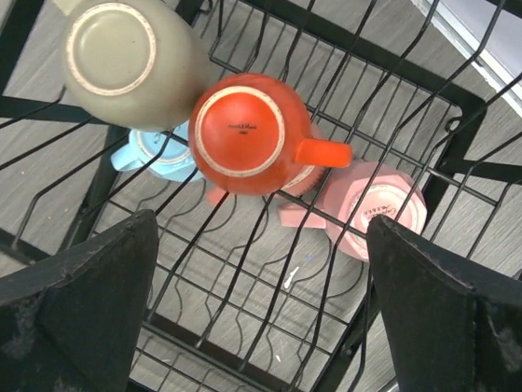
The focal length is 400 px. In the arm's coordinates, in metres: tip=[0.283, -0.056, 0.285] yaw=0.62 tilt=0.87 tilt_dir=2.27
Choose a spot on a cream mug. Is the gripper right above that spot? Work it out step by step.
Cream mug: at (135, 56)
Going straight down, the gripper lands at: (289, 188)
Gap right in the image ≈ -0.056 m
Gap up in the image ≈ 0.067 m
Image right, in the arm's axes = (cos(yaw), sin(yaw)) = (cos(0.62), sin(0.62)) = (0.814, 0.581)
Image up, in the arm's axes = (-sin(yaw), cos(yaw)) = (-0.581, 0.814)
Move = gap right × image right + gap up × image up = -0.056 × (0.814, 0.581) + 0.067 × (-0.581, 0.814) = (-0.085, 0.022) m
New position = tip + move = (0.283, -0.056) + (-0.085, 0.022) = (0.198, -0.034) m
Length of the move = √((-0.085)² + 0.022²) = 0.088 m
Lined up (within 0.02 m)? 0.088 ≥ 0.02, so no
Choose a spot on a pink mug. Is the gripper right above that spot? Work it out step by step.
Pink mug: at (393, 184)
Going straight down, the gripper lands at: (289, 188)
Gap right in the image ≈ 0.078 m
Gap up in the image ≈ 0.009 m
Image right, in the arm's axes = (cos(yaw), sin(yaw)) = (cos(0.62), sin(0.62)) = (0.814, 0.581)
Image up, in the arm's axes = (-sin(yaw), cos(yaw)) = (-0.581, 0.814)
Move = gap right × image right + gap up × image up = 0.078 × (0.814, 0.581) + 0.009 × (-0.581, 0.814) = (0.058, 0.053) m
New position = tip + move = (0.283, -0.056) + (0.058, 0.053) = (0.341, -0.003) m
Length of the move = √(0.058² + 0.053²) = 0.079 m
Lined up (within 0.02 m)? 0.079 ≥ 0.02, so no
